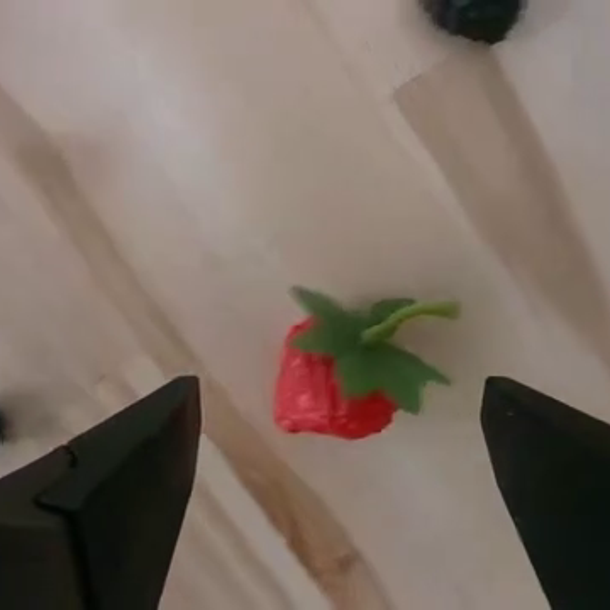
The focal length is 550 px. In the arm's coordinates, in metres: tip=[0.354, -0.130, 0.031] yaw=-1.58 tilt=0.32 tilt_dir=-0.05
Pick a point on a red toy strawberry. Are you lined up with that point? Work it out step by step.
Red toy strawberry: pixel (351, 378)
Going straight down, the gripper lands at: (346, 391)
Error right in the image ≈ 0.001 m
Error up in the image ≈ 0.003 m
Image right, in the arm's axes = (cos(yaw), sin(yaw)) = (cos(-1.58), sin(-1.58)) = (-0.009, -1.000)
Image up, in the arm's axes = (-sin(yaw), cos(yaw)) = (1.000, -0.009)
Move = error right * image right + error up * image up = 0.001 * (-0.009, -1.000) + 0.003 * (1.000, -0.009) = (0.003, -0.001) m
New position = tip + move = (0.354, -0.130) + (0.003, -0.001) = (0.357, -0.131) m
Distance to move = sqrt(0.003^2 + (-0.001)^2) = 0.003 m
Lined up (within 0.02 m)? 0.003 < 0.02, so yes
